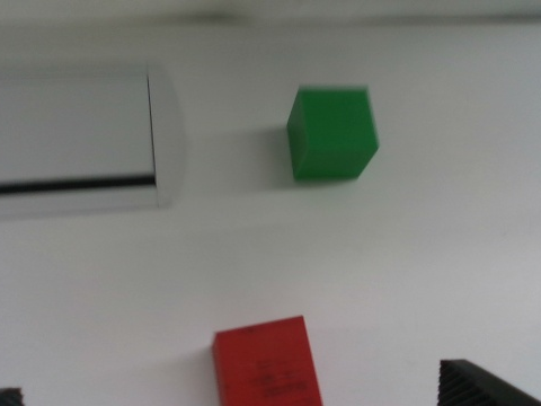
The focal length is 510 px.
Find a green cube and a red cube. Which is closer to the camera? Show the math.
Green cube: pixel (330, 125), depth: about 35.5 cm
Red cube: pixel (263, 353), depth: about 27.4 cm
Comparison: 27.4 < 35.5
Closer: red cube
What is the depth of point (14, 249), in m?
0.34
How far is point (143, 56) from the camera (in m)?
0.42
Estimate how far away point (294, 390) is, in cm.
26.4
